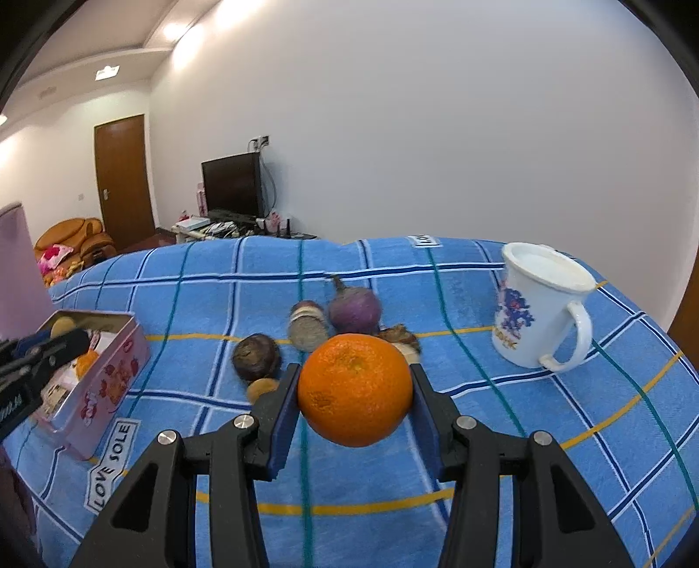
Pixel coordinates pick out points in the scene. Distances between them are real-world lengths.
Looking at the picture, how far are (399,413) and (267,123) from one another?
190.4 centimetres

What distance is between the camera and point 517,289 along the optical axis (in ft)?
0.652

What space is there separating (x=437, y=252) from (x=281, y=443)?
28.7 cm

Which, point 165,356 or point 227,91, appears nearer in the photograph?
point 165,356

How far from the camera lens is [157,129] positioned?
2.392 metres

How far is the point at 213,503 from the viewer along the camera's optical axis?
0.042 meters

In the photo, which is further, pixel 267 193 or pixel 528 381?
pixel 267 193

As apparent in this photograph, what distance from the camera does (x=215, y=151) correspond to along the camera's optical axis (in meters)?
1.833

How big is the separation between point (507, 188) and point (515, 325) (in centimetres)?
98.6

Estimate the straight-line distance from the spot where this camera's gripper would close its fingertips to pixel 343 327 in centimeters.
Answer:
11.5

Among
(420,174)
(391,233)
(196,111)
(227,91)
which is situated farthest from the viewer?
(196,111)

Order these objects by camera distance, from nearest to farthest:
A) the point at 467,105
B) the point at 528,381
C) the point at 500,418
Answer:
1. the point at 500,418
2. the point at 528,381
3. the point at 467,105

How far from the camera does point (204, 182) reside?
1.816 meters

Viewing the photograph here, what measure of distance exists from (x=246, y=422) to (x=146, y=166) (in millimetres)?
4721

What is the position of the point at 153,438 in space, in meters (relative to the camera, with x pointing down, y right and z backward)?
(0.102, -0.150, -0.139)

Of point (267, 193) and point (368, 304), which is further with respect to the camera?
point (267, 193)

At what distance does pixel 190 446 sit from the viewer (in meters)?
0.064

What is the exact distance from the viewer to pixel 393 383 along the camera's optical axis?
95 millimetres

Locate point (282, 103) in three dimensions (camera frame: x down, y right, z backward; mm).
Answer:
(-1232, -441, -1301)

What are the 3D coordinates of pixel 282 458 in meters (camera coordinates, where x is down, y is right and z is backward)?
(0.050, -0.022, -0.073)

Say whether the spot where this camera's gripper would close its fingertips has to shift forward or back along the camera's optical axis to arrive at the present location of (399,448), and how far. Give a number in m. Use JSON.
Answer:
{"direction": "forward", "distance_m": 0.028}

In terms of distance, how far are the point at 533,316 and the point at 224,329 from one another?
0.297 metres

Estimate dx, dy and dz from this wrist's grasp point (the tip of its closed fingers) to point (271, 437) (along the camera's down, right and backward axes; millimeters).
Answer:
(4, -25, 59)

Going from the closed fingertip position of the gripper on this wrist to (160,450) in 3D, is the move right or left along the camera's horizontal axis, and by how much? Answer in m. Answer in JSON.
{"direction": "left", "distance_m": 0.057}

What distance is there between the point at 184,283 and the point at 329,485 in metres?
0.276

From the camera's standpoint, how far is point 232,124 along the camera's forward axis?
160.0 cm

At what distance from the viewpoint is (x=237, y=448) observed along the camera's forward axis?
62 millimetres
